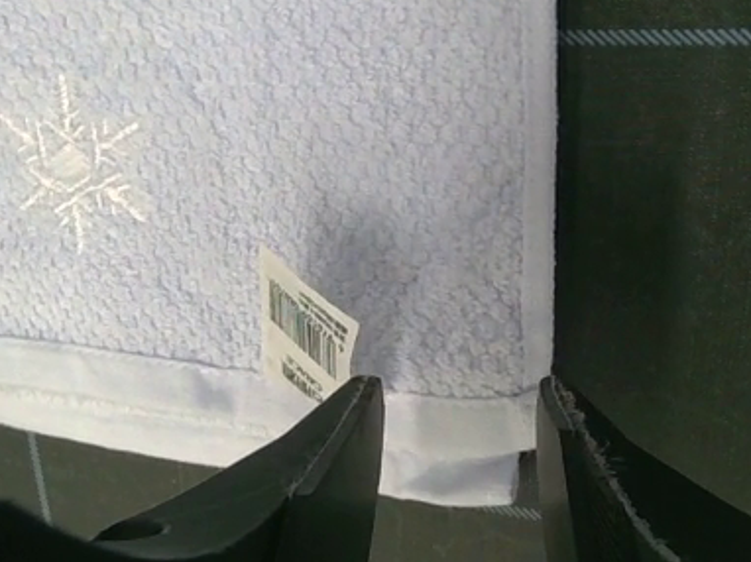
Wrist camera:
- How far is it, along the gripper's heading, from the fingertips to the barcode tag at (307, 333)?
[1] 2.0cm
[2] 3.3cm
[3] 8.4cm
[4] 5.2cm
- 1
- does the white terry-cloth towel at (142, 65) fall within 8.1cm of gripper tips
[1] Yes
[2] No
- 2
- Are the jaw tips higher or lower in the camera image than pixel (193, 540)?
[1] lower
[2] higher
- 2
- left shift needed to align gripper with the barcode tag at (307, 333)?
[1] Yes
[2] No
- 1
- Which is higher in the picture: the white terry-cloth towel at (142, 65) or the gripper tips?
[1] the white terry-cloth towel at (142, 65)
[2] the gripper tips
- 1
